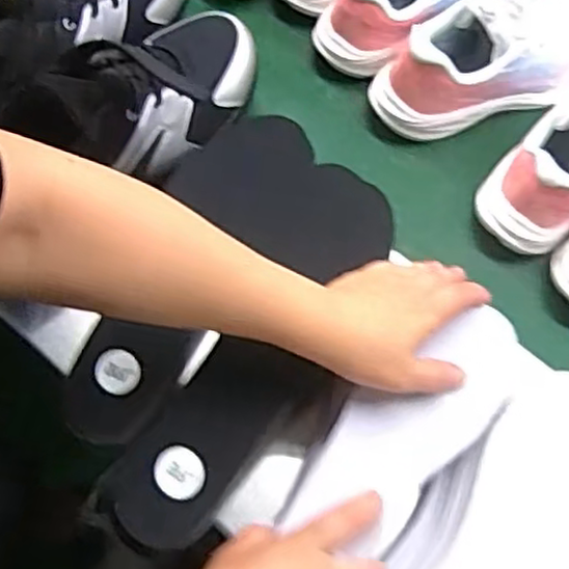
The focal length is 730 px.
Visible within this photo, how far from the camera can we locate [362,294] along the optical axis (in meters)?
0.483

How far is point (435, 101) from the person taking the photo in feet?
2.027

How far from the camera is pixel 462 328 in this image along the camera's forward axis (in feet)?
1.668

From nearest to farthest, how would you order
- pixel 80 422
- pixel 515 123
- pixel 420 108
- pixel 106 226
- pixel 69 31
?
pixel 106 226
pixel 80 422
pixel 69 31
pixel 420 108
pixel 515 123

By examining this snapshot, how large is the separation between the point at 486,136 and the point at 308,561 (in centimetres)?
42.0

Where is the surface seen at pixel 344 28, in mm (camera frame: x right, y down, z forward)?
(56, -238, 649)

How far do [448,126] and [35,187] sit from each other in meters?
0.413

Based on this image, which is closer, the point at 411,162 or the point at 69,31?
the point at 69,31

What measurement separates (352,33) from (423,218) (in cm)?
18.2

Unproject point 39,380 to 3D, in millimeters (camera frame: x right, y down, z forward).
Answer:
(-171, 63, 535)

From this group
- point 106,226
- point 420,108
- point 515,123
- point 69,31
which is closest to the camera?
point 106,226

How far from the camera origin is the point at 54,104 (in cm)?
48.2

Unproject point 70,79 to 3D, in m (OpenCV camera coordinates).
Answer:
(-0.148, -0.142, 0.488)

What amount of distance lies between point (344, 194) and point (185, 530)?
10.15 inches

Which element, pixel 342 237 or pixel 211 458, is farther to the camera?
pixel 342 237

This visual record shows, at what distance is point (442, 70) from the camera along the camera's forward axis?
59.3 cm

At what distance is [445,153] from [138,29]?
30.0cm

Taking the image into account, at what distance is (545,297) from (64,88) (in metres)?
0.423

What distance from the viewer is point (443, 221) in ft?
2.121

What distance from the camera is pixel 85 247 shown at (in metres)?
0.379

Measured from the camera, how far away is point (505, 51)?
596 mm

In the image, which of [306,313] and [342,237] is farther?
[342,237]

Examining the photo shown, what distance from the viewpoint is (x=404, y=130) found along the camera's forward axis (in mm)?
649
